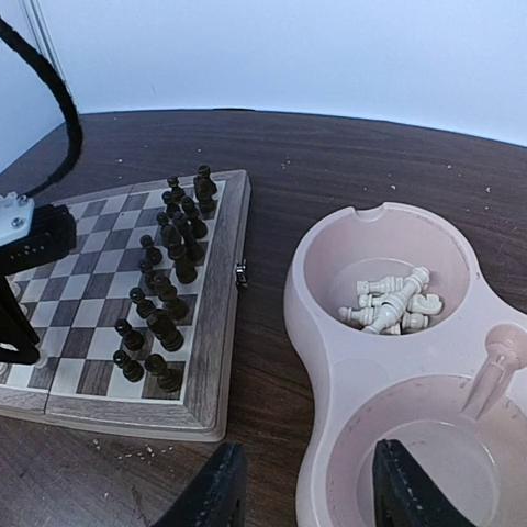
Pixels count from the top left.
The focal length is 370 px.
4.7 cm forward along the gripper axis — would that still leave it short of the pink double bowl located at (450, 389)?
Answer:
Yep.
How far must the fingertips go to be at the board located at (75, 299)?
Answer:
29.7 cm.
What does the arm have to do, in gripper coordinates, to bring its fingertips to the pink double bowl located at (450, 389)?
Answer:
8.5 cm to the right, 6.4 cm down and 9.2 cm forward.
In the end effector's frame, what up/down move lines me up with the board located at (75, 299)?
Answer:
6.5 cm down.
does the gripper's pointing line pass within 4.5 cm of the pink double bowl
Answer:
Nope.
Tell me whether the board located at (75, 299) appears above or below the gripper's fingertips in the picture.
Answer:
Above.
